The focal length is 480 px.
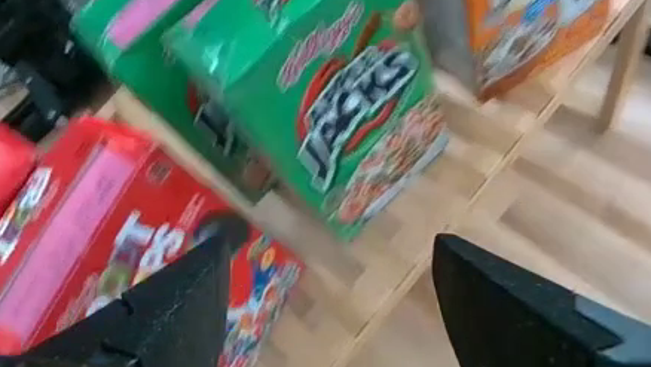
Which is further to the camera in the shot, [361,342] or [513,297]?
[361,342]

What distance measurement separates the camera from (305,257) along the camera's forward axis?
0.241 metres

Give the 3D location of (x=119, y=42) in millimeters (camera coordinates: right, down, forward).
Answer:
(-71, -49, 159)

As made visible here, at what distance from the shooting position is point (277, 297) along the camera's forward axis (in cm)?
22.1

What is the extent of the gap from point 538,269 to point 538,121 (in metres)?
0.167

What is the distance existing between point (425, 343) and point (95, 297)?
28.5 cm

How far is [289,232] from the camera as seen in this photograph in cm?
25.0

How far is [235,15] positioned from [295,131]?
1.72 inches

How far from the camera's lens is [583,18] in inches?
8.90

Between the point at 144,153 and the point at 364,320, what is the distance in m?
0.129

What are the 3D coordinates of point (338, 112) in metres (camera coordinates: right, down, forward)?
(0.004, -0.026, 0.177)

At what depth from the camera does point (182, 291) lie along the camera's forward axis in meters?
0.074

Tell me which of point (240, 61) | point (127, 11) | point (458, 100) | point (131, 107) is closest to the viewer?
point (240, 61)

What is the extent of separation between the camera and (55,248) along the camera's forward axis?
126 millimetres

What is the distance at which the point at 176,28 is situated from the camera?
0.509ft

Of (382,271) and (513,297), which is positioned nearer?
(513,297)

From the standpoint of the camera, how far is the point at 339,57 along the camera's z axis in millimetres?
161

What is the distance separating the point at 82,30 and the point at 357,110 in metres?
0.107

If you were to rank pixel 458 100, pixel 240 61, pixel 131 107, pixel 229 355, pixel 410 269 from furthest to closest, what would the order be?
pixel 131 107
pixel 458 100
pixel 410 269
pixel 229 355
pixel 240 61

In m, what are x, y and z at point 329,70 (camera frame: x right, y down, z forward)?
(0.001, -0.038, 0.162)

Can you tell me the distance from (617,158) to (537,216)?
0.075 meters

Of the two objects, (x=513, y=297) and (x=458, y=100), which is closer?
(x=513, y=297)

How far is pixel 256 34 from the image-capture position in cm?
14.0
